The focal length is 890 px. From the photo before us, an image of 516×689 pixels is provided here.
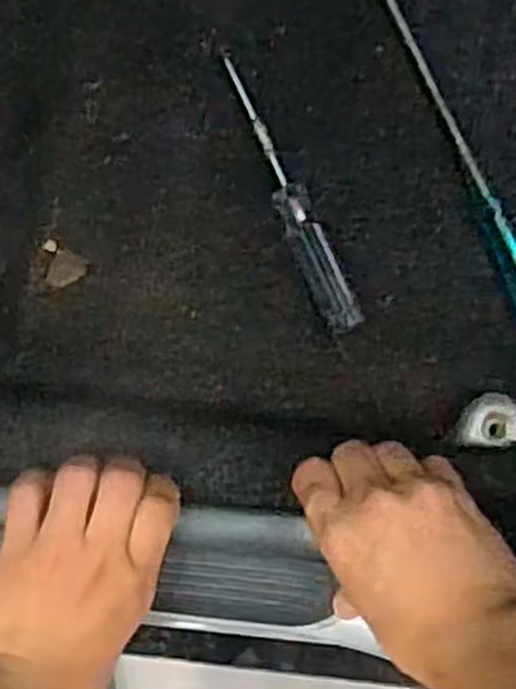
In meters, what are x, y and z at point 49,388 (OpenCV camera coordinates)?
(-0.125, 0.026, 0.528)

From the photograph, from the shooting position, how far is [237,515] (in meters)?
0.492

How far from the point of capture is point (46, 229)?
56.5cm

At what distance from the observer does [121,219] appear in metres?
0.585

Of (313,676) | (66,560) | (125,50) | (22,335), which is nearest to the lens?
(66,560)

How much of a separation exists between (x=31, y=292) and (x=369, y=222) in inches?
9.30

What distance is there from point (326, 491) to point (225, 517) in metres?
0.076

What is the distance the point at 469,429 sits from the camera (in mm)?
589

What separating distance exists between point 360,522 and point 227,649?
0.453 m

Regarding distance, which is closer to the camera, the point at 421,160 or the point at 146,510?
the point at 146,510

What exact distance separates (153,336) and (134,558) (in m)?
0.166

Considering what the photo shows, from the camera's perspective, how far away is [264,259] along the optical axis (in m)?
0.597

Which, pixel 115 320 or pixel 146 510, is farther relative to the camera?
pixel 115 320

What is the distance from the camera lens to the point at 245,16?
0.617m

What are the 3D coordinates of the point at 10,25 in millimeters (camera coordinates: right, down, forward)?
(-156, -199, 573)

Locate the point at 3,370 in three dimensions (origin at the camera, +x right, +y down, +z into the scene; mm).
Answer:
(-151, 15, 521)

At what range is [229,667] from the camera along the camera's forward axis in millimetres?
795

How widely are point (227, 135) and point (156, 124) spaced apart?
48 mm

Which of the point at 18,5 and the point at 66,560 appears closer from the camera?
the point at 66,560

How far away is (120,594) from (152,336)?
18.2 cm

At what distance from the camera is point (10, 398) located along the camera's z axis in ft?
1.679

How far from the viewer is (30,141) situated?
0.569 metres

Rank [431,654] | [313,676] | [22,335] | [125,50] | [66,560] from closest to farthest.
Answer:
[431,654] < [66,560] < [22,335] < [125,50] < [313,676]
